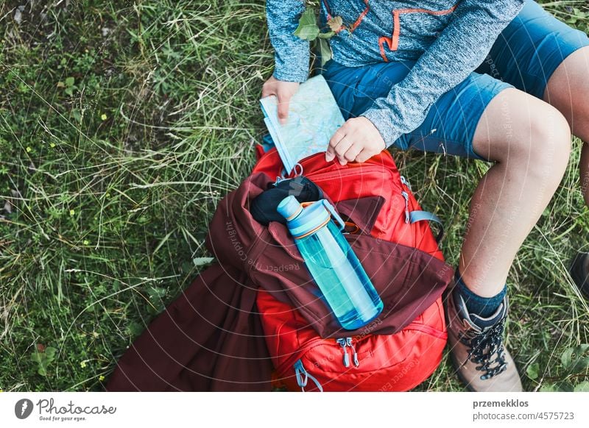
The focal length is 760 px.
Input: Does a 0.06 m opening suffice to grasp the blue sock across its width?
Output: nope
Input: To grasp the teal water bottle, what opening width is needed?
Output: approx. 0.08 m
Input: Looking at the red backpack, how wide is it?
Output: approx. 0.31 m
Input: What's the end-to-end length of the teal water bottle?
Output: approx. 0.25 m
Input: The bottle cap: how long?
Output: approx. 0.09 m
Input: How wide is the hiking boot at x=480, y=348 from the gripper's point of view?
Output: approx. 0.10 m
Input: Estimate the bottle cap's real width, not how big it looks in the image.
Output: approx. 0.05 m
